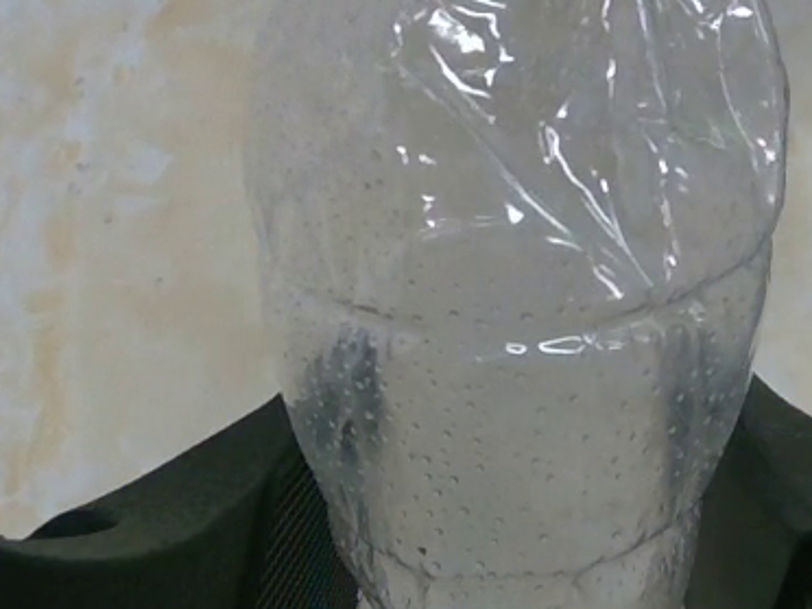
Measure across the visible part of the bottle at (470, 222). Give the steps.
Real span ≈ 4.7 cm
Edge pixels: (256, 222), (773, 222)
Span in the image = 773 − 256 = 517 px
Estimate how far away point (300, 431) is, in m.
0.097
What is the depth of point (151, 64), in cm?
29.3
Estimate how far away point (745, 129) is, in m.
0.085
